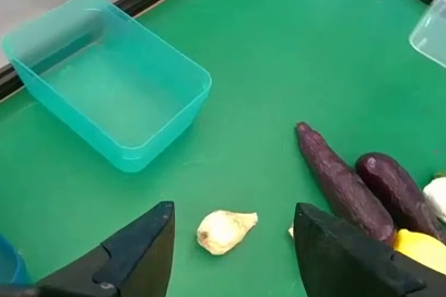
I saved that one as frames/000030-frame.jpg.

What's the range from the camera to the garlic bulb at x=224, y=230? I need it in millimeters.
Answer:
315
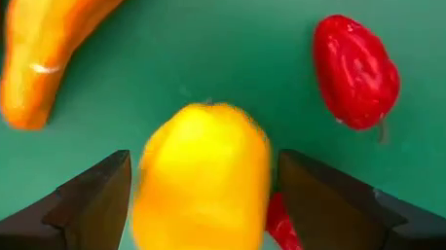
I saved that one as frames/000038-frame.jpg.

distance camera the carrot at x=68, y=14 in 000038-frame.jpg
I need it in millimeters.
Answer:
112
